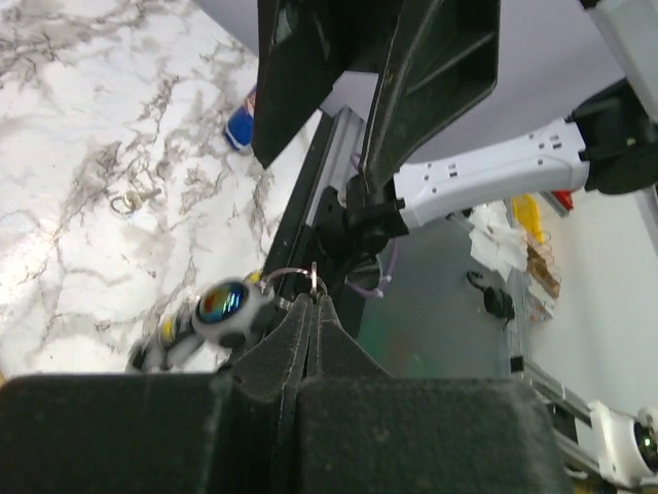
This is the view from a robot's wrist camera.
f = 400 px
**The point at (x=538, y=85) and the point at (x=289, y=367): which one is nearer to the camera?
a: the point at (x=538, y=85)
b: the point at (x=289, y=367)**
b

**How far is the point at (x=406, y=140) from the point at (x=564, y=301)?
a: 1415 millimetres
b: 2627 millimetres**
b

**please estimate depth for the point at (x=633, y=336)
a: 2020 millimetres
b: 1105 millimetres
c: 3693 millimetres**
a

